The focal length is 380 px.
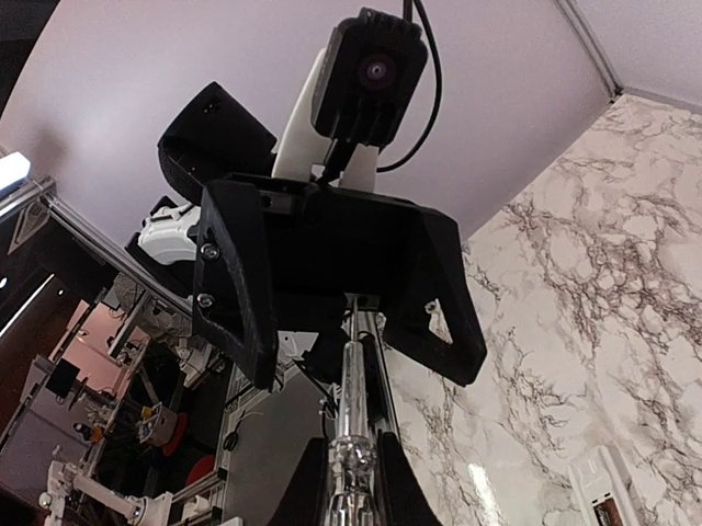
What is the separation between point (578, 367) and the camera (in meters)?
0.374

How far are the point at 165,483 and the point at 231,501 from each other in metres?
2.120

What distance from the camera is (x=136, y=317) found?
95.6 centimetres

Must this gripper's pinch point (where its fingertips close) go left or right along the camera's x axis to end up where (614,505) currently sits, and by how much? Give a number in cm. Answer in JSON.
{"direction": "right", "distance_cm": 24.7}

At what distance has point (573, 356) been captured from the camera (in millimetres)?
389

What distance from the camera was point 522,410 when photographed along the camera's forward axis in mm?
399

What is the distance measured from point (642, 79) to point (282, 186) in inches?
30.23

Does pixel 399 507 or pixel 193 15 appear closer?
pixel 399 507

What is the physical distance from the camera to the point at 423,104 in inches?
25.18

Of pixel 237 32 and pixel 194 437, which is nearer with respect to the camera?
pixel 237 32

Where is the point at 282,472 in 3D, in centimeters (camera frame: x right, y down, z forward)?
(-11.6, 41.3, 65.1)

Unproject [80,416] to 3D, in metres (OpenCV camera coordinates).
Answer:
(-2.312, 1.386, 2.593)

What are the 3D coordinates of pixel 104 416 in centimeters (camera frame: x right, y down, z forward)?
(-191.6, 126.5, 245.9)

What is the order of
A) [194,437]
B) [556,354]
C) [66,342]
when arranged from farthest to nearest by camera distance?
[66,342] → [194,437] → [556,354]

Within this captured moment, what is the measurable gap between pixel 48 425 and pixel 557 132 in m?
3.876

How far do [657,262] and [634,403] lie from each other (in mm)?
183

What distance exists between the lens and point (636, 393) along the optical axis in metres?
0.296

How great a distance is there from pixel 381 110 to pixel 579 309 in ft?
1.373

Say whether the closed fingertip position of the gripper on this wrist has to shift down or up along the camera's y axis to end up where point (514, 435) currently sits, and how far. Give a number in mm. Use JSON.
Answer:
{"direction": "down", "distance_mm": 157}

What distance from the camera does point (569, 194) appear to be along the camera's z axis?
550mm

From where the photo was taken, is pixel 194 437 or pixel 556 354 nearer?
pixel 556 354

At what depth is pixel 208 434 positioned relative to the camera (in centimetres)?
227.9

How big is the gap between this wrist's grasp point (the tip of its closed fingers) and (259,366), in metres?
0.033

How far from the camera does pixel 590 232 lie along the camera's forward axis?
0.472 meters

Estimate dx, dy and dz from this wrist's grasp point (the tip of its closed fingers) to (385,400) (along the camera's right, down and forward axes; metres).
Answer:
(0.069, 0.180, 0.499)

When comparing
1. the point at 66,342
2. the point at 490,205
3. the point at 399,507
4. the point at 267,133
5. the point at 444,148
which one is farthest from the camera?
the point at 66,342

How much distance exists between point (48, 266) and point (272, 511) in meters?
0.788
